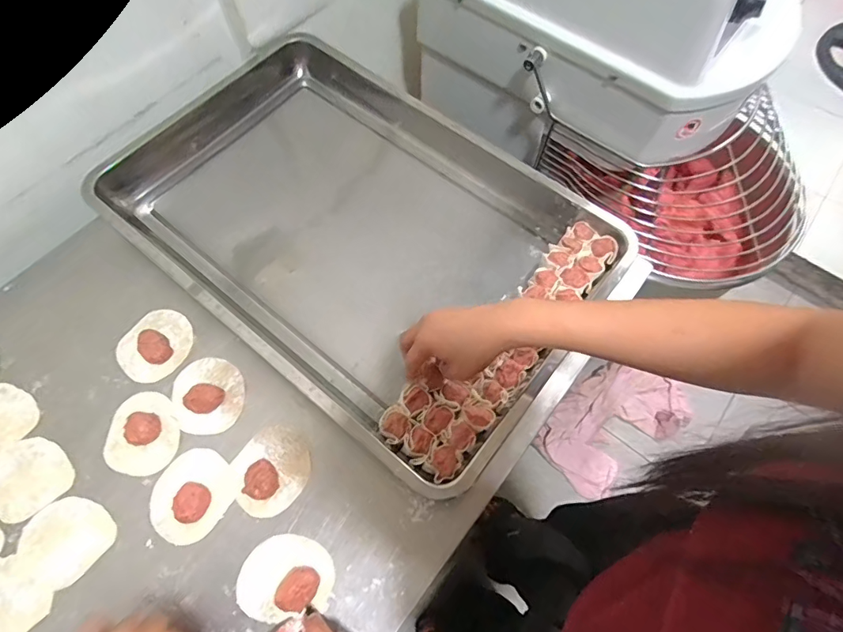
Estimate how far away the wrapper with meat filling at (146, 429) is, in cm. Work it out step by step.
Edges: (141, 391), (141, 477)
Physical size ≈ 9.1 cm
Apparent size = 477 - 391 = 86 px
Focal length ≈ 460 px
Depth = focal length · physical size / apparent size = 460 · 9.1 / 86 = 48.7 cm
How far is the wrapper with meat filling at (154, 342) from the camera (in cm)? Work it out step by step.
Edges: (125, 374), (185, 316)
Physical size ≈ 9.6 cm
Apparent size = √((185 - 125)² + (374 - 316)²) = 83 px
Depth = focal length · physical size / apparent size = 460 · 9.6 / 83 = 53.2 cm
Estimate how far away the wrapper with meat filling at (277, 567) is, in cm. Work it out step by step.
Edges: (236, 578), (335, 578)
Physical size ≈ 9.2 cm
Apparent size = 335 - 236 = 99 px
Depth = focal length · physical size / apparent size = 460 · 9.2 / 99 = 42.7 cm
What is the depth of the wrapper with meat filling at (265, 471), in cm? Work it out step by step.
Edges: (270, 425), (270, 517)
Physical size ≈ 9.4 cm
Apparent size = 517 - 425 = 92 px
Depth = focal length · physical size / apparent size = 460 · 9.4 / 92 = 47.0 cm
